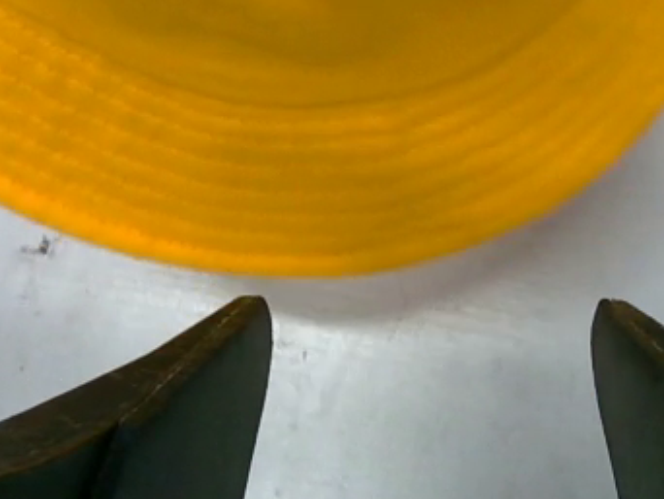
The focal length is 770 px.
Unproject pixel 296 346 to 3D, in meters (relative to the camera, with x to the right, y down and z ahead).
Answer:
(-0.013, 0.036, 0.291)

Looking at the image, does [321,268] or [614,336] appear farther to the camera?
[321,268]

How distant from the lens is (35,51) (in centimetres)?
17.0

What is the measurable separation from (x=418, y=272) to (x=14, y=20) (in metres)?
0.167

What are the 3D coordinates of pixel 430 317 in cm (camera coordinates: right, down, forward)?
(3.7, 2.5, 28.6)

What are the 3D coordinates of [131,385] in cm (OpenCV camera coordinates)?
(-2.5, 1.7, 10.2)

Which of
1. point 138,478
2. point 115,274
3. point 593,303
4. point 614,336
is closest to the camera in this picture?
point 138,478

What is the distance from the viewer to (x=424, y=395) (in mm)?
283

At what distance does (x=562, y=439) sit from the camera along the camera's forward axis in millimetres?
274

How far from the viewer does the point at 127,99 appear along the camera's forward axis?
0.561 ft

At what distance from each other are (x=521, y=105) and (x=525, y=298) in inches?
4.95

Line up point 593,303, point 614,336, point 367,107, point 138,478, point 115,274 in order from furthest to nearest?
point 115,274 → point 593,303 → point 367,107 → point 614,336 → point 138,478

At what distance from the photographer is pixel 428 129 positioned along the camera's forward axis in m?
0.168

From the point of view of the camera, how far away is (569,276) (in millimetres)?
281

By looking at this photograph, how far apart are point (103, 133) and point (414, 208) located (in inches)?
2.88

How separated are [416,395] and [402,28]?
17.1 centimetres

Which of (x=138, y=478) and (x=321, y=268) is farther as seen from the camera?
(x=321, y=268)

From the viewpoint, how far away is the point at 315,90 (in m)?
0.156

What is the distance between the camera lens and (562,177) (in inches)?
7.28

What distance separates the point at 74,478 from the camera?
0.077 meters

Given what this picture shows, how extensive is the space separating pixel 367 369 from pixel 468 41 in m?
0.161

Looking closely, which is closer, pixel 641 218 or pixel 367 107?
pixel 367 107

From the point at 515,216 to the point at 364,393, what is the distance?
0.393ft
